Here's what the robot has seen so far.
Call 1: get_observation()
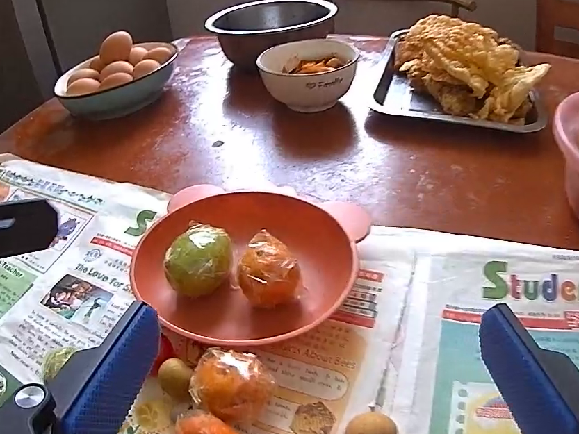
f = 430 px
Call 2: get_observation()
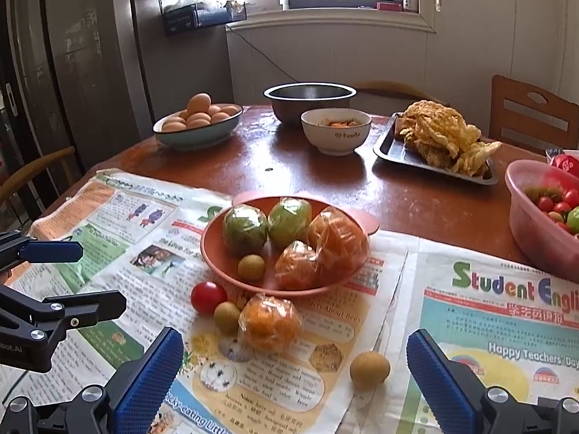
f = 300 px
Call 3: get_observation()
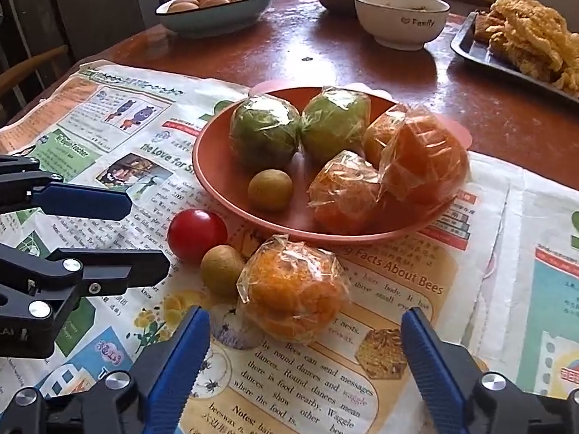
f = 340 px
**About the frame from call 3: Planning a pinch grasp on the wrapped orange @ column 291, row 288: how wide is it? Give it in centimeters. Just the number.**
4.1

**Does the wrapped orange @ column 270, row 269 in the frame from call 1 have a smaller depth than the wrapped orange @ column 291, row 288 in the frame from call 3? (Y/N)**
N

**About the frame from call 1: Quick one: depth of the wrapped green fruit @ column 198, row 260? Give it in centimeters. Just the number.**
25.6

